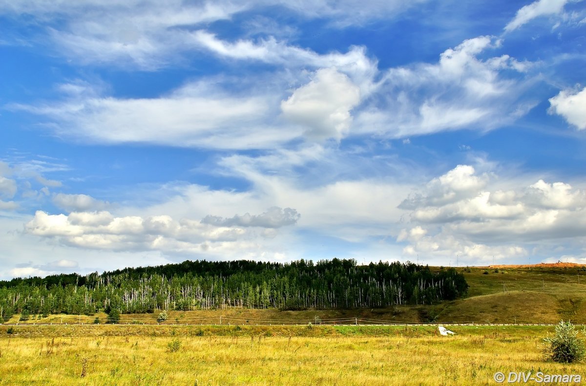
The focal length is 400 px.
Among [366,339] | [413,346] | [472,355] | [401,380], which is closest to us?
[401,380]

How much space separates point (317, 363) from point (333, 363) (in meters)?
1.03

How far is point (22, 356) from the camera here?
88.8ft

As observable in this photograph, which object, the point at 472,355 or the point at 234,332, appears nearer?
the point at 472,355

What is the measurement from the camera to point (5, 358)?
26.3m

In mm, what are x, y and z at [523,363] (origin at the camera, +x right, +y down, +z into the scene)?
(14117, 10442, 24625)

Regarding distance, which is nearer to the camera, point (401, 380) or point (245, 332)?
point (401, 380)

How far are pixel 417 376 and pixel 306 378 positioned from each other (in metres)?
5.68

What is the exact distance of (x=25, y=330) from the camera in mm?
74812

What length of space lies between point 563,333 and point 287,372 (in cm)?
1866

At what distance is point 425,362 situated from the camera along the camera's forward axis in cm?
2620

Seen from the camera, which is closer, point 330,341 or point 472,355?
point 472,355

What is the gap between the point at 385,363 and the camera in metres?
25.8

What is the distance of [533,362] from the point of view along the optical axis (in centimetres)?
2548

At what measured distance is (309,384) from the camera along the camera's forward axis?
17.7 metres

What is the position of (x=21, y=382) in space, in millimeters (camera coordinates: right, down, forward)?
(-12934, 9006, 19156)

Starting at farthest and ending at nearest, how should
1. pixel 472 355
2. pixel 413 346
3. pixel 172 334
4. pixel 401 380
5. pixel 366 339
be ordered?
pixel 172 334 > pixel 366 339 > pixel 413 346 > pixel 472 355 > pixel 401 380

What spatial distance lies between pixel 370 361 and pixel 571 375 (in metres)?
11.4

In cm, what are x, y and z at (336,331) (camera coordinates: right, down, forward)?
(696, 2204, 6406)

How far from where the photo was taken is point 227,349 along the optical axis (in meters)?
33.3

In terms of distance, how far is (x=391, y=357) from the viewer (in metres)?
28.7

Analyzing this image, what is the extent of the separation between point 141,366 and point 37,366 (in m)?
5.92

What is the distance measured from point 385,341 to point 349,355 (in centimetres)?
1507
